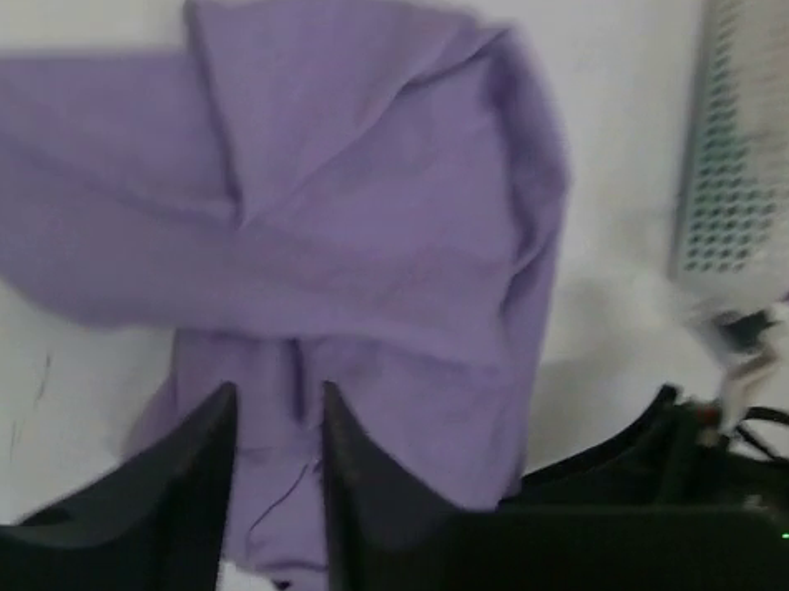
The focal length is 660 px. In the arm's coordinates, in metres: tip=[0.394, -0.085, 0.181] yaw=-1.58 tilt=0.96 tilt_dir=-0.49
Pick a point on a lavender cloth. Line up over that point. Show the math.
Lavender cloth: at (319, 190)
Going straight down, the gripper lands at: (89, 335)
Gap right in the image ≈ 0.108 m
Gap up in the image ≈ 0.067 m
Image right, in the arm's axes = (cos(yaw), sin(yaw)) = (cos(-1.58), sin(-1.58)) = (-0.009, -1.000)
Image up, in the arm's axes = (-sin(yaw), cos(yaw)) = (1.000, -0.009)
Move = gap right × image right + gap up × image up = 0.108 × (-0.009, -1.000) + 0.067 × (1.000, -0.009) = (0.066, -0.109) m
Goal = tip + move = (0.394, -0.085) + (0.066, -0.109) = (0.460, -0.194) m
Distance to move = √(0.066² + (-0.109)²) = 0.127 m
Already lined up (within 0.02 m)? 0.127 ≥ 0.02, so no
